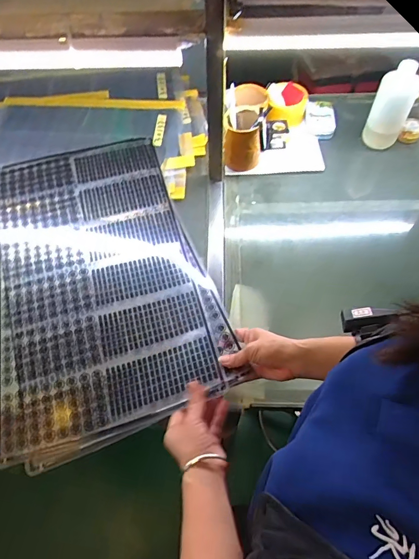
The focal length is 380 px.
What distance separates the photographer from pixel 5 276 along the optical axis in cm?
72.6

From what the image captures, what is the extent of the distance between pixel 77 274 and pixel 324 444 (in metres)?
0.577

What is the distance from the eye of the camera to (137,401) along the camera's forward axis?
0.578m

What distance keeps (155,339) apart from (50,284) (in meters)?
0.238

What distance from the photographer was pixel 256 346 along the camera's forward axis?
0.531 meters

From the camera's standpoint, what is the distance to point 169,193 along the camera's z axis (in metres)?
0.826

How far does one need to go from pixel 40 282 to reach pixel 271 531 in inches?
24.10

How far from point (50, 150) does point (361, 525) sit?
93.0 centimetres

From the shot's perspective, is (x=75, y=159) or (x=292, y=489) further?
(x=75, y=159)

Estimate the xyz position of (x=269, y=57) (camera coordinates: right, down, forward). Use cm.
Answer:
(10.8, -39.8, 70.3)

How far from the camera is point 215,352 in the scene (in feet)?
1.977

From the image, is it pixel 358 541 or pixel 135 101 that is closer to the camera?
pixel 358 541

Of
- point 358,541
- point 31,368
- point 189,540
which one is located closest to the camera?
point 358,541

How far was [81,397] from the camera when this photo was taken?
594mm

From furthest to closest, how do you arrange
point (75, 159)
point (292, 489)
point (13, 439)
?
point (75, 159) > point (13, 439) > point (292, 489)

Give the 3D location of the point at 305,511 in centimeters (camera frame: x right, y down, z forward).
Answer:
(5.9, 14.3, 23.4)

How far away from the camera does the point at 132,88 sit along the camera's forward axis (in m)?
0.974

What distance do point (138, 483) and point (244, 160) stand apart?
1.285 metres

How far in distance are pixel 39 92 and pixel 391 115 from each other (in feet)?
2.919

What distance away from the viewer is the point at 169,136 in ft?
3.029

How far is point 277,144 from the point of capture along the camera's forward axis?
90.4 centimetres

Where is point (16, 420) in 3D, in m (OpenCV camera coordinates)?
(-0.296, 0.216, 0.576)

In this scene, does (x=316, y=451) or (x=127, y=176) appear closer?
(x=316, y=451)
